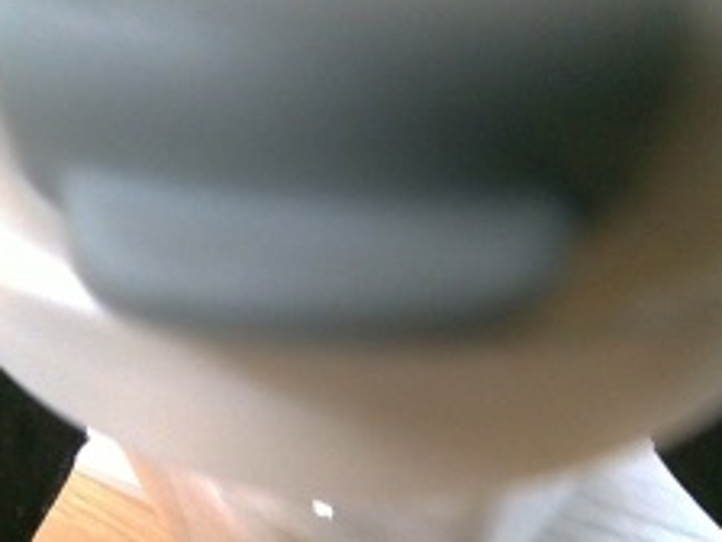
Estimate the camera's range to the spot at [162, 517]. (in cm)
Approx. 14.4 cm.
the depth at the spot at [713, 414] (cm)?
Approx. 8.6 cm.
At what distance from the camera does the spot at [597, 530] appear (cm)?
Approx. 12.9 cm.
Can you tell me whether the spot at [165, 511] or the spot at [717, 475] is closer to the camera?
The spot at [717, 475].
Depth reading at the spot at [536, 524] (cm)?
Approx. 13.0 cm.
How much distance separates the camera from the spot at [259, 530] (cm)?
Approx. 13.5 cm.
